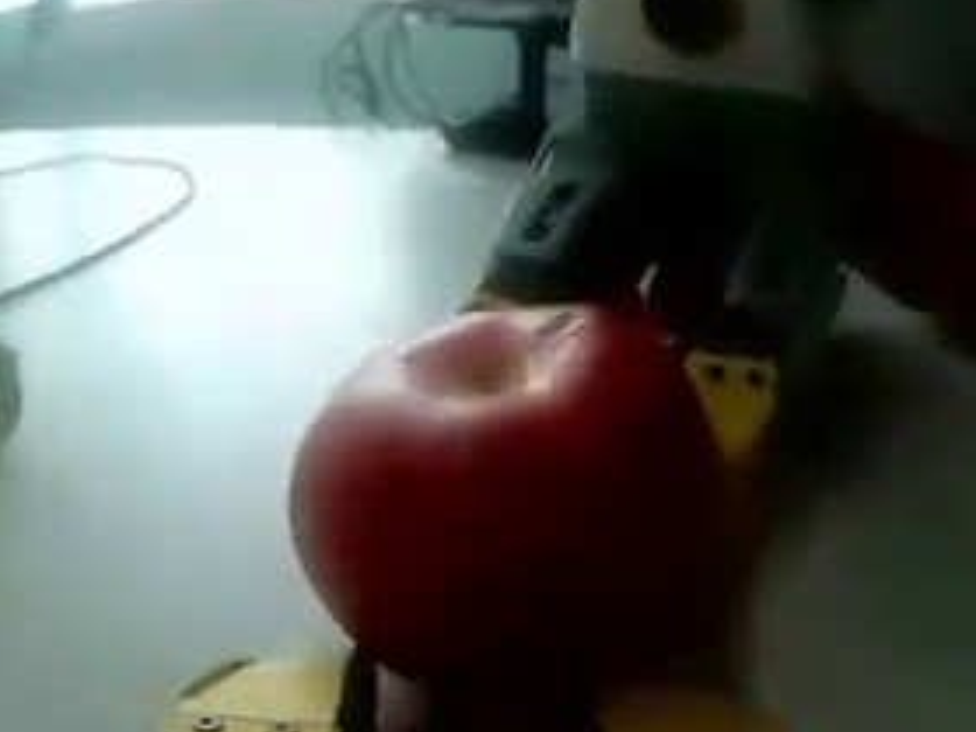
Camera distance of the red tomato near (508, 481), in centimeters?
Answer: 9.6 centimeters.
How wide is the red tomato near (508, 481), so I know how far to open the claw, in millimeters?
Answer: 67 millimeters.
